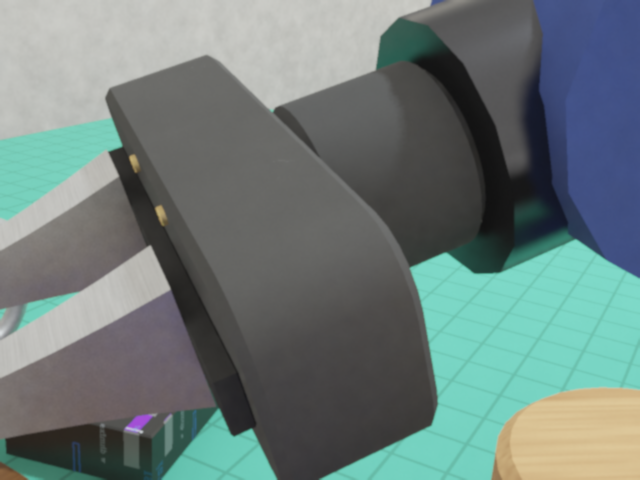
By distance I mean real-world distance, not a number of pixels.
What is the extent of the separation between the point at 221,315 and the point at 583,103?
0.102m

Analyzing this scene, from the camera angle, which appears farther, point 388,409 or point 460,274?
point 460,274

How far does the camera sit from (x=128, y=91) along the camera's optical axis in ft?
0.822

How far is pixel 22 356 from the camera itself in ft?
0.595

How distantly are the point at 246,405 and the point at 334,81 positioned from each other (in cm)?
353.0

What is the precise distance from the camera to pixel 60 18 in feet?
8.382

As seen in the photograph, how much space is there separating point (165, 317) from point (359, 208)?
51 millimetres

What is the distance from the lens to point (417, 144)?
0.209 metres

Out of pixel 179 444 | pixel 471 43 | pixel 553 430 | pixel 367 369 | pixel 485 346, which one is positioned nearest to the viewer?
pixel 553 430

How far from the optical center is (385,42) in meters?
0.246

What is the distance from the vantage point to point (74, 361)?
18.0 centimetres

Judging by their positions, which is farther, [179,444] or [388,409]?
[179,444]

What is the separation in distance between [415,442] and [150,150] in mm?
242

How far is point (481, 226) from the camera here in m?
0.232

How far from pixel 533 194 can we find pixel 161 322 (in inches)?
3.91

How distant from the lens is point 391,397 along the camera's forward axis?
0.550 feet

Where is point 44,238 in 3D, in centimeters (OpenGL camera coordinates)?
(-7.8, 0.0, -22.8)

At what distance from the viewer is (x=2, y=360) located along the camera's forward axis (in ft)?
0.601

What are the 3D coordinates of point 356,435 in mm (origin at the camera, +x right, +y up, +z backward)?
(8, -41, -169)

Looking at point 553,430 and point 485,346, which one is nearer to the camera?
point 553,430

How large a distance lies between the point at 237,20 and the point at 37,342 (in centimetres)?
305.4

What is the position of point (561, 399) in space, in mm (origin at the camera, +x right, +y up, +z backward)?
(43, -29, -145)

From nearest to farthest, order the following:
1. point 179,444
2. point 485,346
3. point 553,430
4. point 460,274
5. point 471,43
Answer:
point 553,430 < point 471,43 < point 179,444 < point 485,346 < point 460,274
